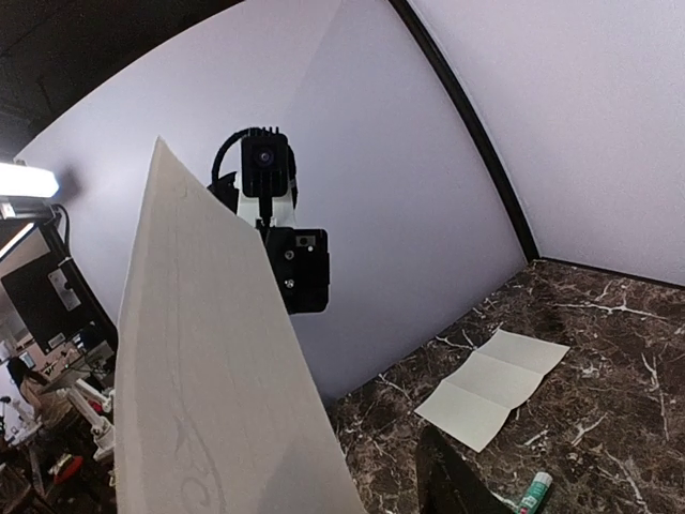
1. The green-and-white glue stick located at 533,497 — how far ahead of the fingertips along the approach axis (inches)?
4.5
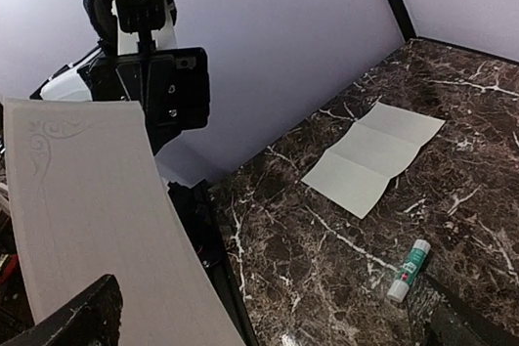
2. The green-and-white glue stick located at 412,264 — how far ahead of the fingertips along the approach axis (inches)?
8.3
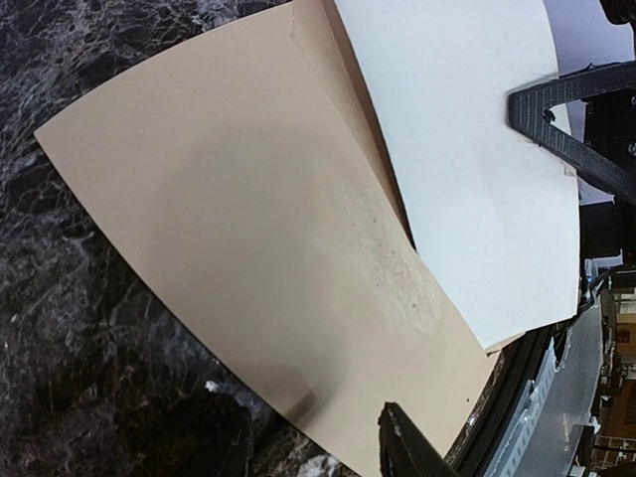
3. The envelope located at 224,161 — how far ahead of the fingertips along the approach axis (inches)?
1.4
